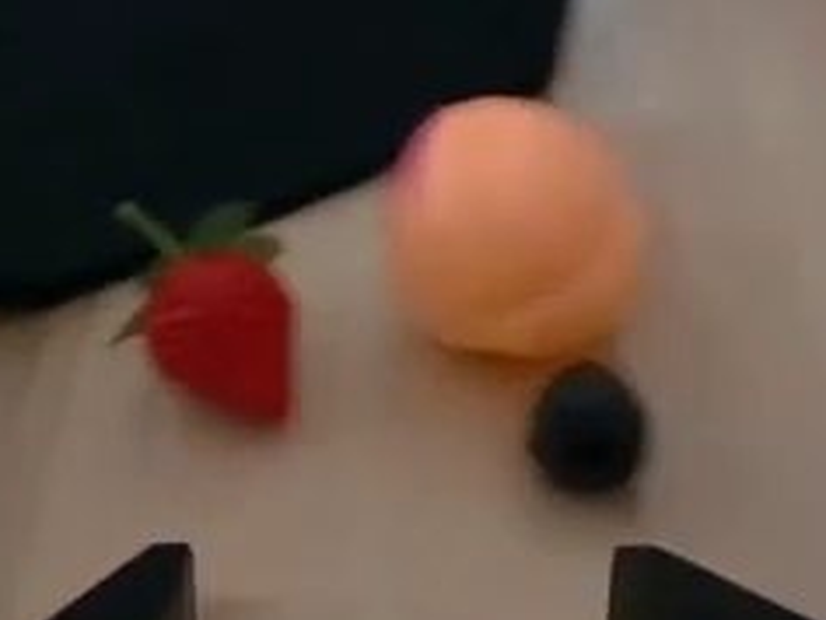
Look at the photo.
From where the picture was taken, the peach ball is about 20.8 cm away.
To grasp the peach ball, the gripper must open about 5.0 cm.
